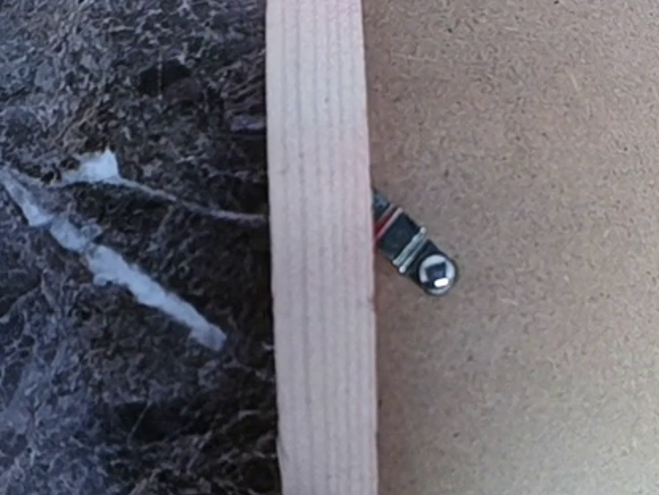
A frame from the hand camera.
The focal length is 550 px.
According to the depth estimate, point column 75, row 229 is 98 millimetres from the camera.
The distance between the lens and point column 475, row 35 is 99 millimetres.
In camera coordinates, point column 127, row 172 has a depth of 99 millimetres.
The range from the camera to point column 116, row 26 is 98 millimetres.
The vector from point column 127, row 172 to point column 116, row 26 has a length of 31 millimetres.
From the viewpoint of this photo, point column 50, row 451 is 97 millimetres away.
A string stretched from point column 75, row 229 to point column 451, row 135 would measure 74 millimetres.
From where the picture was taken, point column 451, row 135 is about 99 millimetres away.
